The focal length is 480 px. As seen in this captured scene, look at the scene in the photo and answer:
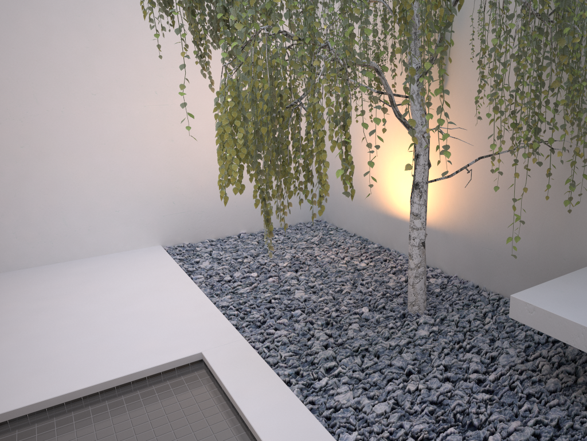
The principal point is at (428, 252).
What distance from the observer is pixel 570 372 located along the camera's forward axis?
223 centimetres

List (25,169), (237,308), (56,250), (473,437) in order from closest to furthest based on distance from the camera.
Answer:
(473,437), (237,308), (25,169), (56,250)

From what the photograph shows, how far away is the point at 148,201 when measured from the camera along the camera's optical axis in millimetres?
3931

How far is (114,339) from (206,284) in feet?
2.76

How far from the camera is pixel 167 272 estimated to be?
3.44 metres

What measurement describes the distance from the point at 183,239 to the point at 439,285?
240 centimetres

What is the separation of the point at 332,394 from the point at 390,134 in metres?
2.21

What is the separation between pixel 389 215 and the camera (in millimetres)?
3921

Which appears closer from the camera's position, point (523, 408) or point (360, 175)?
point (523, 408)

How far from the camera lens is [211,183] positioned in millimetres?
4200

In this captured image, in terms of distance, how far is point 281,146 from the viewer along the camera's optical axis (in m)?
1.89

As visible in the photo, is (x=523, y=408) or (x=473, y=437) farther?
(x=523, y=408)

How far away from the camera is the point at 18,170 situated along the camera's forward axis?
133 inches

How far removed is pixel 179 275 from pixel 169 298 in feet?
1.35

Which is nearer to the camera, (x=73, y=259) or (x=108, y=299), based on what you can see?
(x=108, y=299)

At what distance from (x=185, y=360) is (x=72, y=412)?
467mm

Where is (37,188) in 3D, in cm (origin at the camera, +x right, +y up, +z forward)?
(-283, 47, 347)

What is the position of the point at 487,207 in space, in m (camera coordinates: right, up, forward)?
(0.36, 0.29, 3.02)

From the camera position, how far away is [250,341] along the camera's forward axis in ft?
8.23

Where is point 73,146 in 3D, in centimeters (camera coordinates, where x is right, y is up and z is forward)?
(-263, 78, 354)

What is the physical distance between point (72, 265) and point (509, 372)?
3.38 m

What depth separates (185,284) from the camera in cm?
322

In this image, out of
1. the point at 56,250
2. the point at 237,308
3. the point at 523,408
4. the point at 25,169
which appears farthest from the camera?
the point at 56,250
